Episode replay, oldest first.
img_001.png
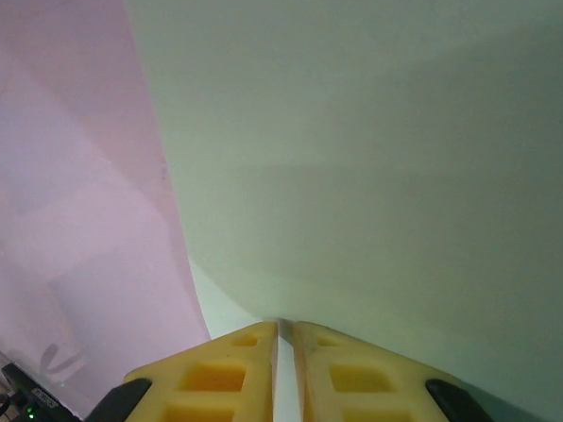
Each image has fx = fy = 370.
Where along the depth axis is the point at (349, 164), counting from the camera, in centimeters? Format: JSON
{"value_cm": 6.4}
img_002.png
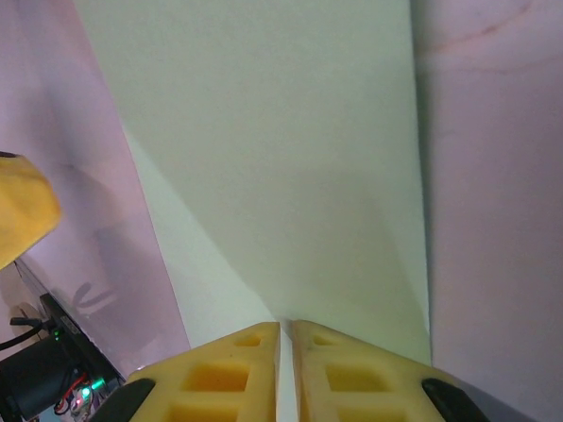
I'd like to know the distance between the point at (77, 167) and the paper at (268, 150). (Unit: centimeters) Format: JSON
{"value_cm": 13.3}
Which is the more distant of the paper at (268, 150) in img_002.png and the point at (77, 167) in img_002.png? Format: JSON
{"value": "point at (77, 167) in img_002.png"}
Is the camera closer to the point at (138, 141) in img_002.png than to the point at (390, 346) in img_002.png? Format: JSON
{"value": false}
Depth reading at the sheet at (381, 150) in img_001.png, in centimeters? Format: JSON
{"value_cm": 6.0}
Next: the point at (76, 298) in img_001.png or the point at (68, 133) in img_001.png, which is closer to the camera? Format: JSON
{"value": "point at (68, 133) in img_001.png"}
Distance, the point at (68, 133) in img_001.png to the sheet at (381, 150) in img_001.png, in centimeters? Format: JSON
{"value_cm": 10.2}
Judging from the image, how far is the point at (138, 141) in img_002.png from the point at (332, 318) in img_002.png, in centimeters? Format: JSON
{"value_cm": 7.9}
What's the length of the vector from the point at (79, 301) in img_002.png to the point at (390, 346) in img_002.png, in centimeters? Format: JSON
{"value_cm": 30.8}
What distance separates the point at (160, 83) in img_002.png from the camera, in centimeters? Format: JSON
{"value_cm": 9.3}
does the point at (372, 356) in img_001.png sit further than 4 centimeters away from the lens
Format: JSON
{"value": true}
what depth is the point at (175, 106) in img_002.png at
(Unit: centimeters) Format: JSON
{"value_cm": 9.2}
